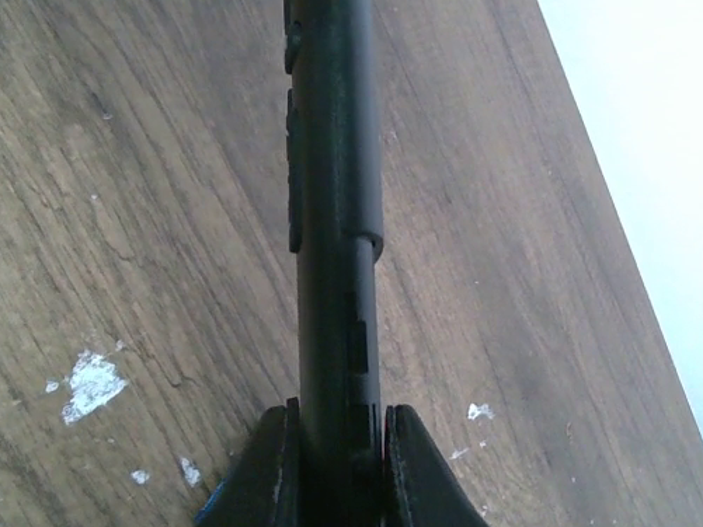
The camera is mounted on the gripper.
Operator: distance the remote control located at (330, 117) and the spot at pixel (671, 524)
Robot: 19.7 in
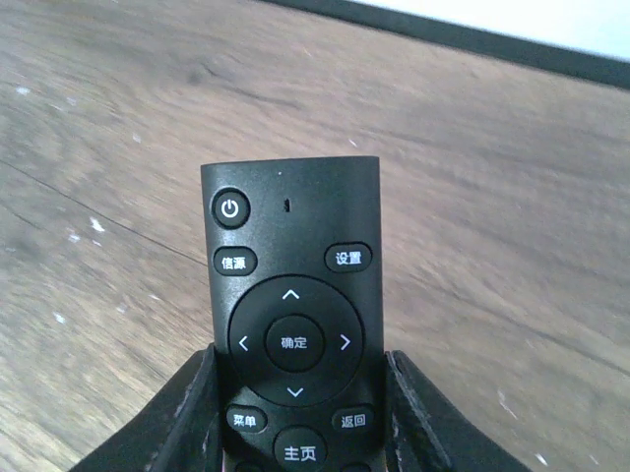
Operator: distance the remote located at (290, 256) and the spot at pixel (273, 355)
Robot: 0.9 in
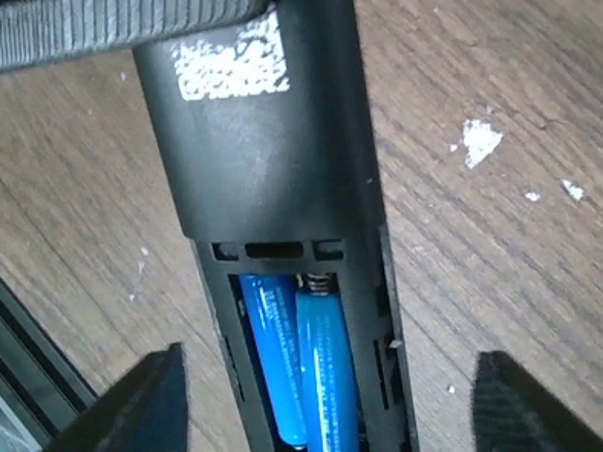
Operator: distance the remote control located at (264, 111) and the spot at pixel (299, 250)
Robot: 1.1 in
